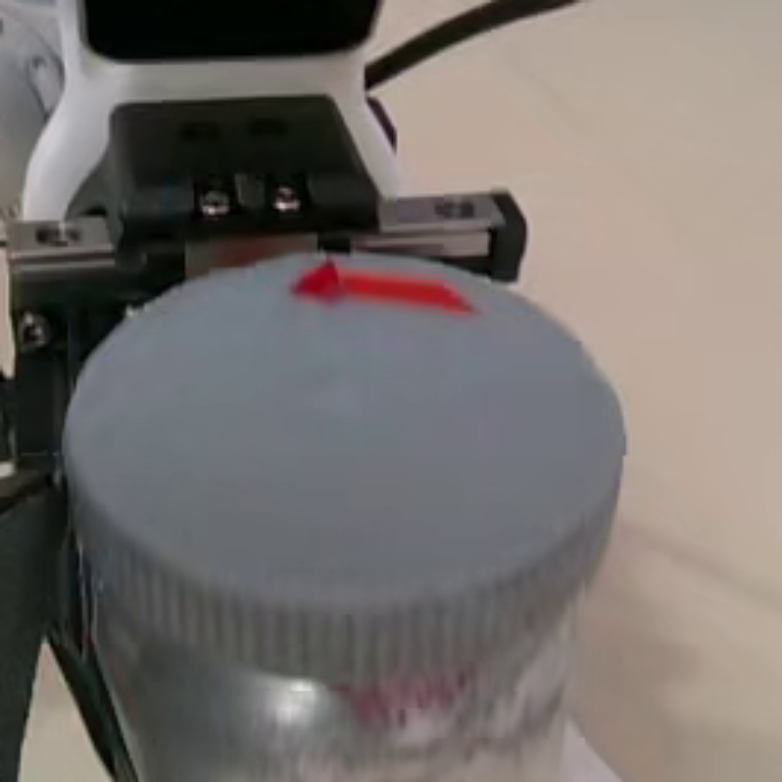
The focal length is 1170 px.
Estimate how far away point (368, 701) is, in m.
0.087
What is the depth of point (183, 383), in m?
0.101
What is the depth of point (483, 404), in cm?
10.0
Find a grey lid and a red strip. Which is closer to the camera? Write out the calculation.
Grey lid: pixel (342, 489), depth ≈ 9.2 cm
Red strip: pixel (327, 283), depth ≈ 11.4 cm
Compare the depths: 9.2 < 11.4
Closer: grey lid
